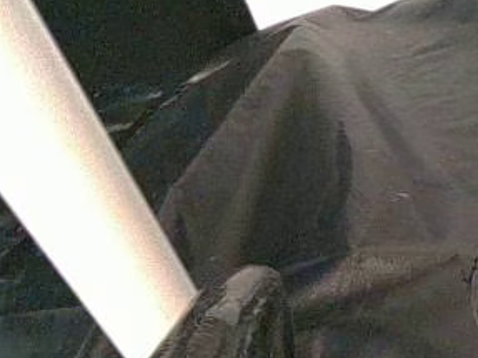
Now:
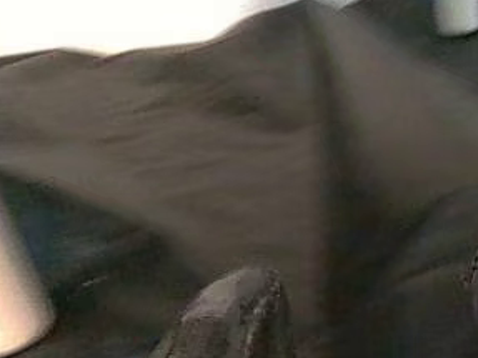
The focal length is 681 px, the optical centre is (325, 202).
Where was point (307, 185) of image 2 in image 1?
out of view
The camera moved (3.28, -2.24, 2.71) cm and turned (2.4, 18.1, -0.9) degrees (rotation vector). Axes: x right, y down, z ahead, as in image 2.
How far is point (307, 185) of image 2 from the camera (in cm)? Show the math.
Same point in image 1: out of view, so can't triangulate
Depth by eye ≈ 26.9 cm
